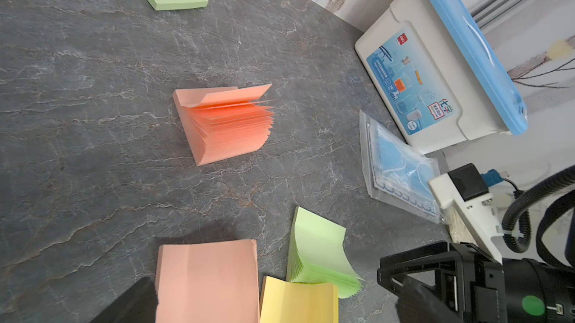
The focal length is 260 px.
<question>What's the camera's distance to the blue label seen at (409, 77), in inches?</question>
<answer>20.0 inches</answer>
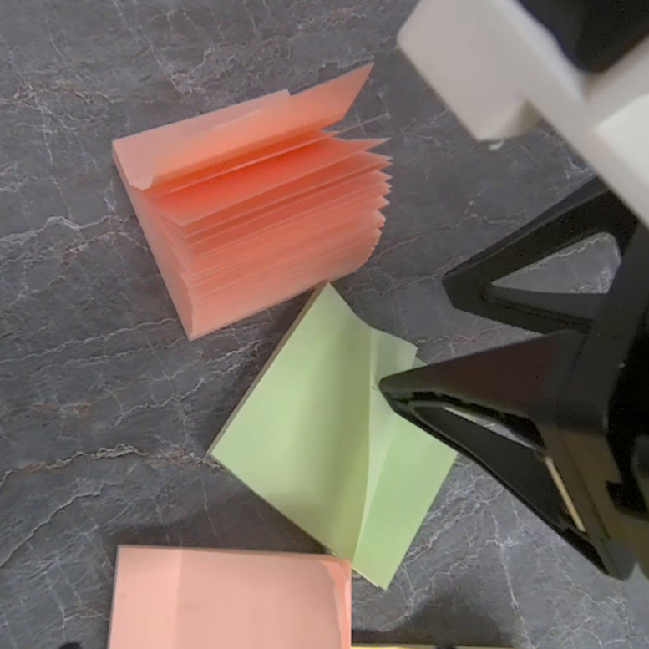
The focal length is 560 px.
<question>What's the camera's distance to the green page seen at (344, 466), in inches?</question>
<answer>8.4 inches</answer>
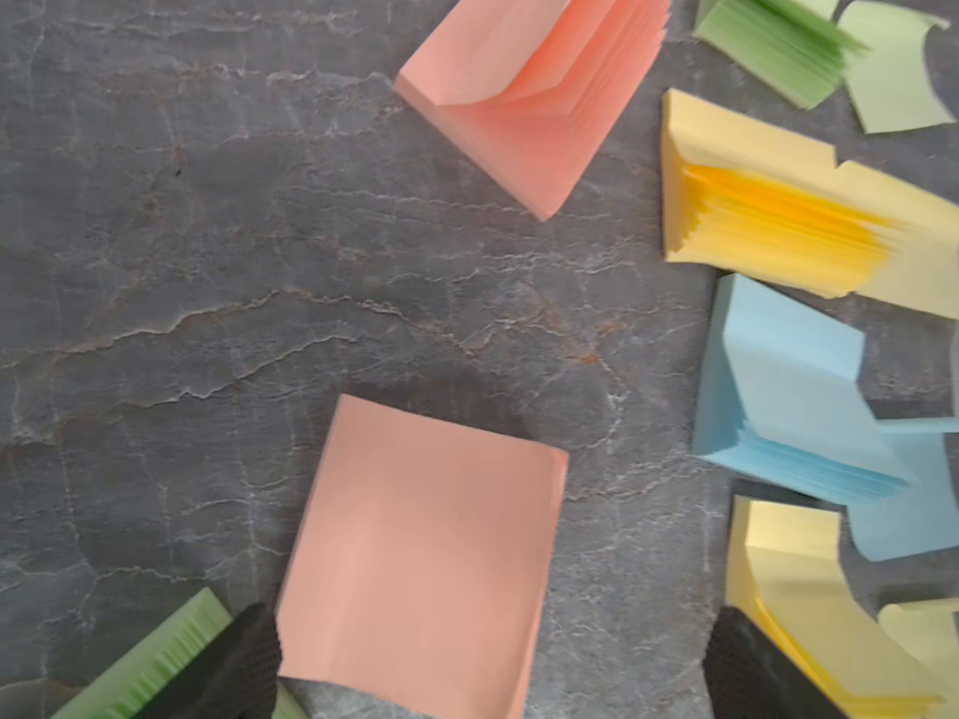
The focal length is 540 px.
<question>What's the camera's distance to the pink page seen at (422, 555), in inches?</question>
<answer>6.3 inches</answer>
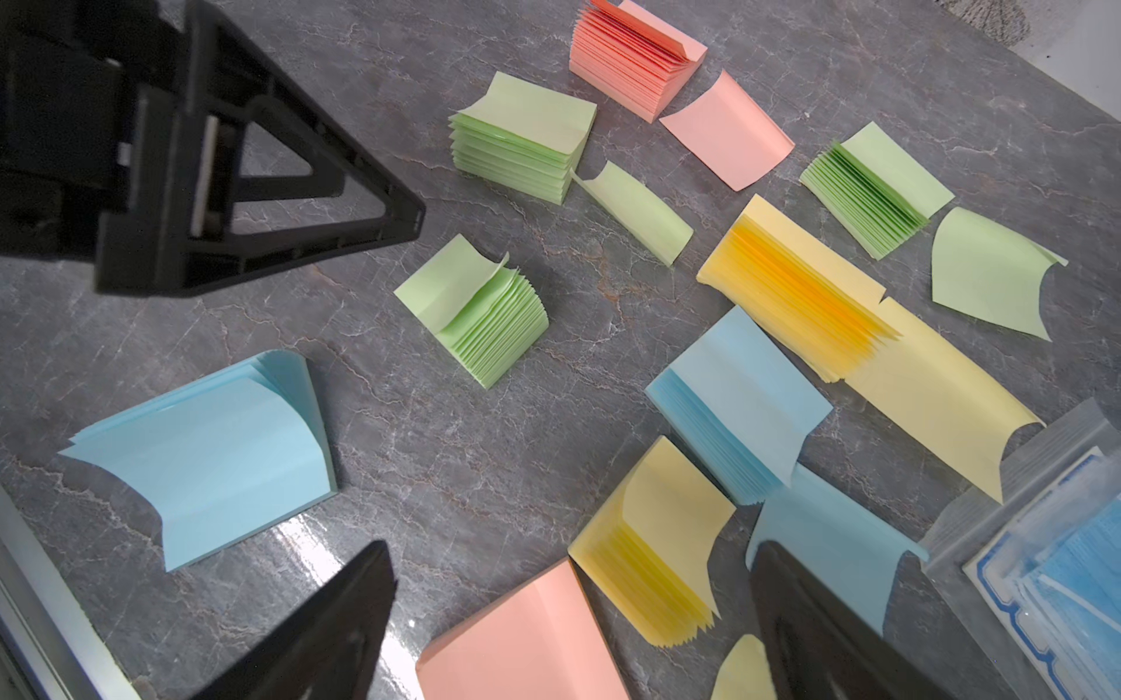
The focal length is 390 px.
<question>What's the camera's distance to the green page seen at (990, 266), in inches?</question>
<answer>11.0 inches</answer>
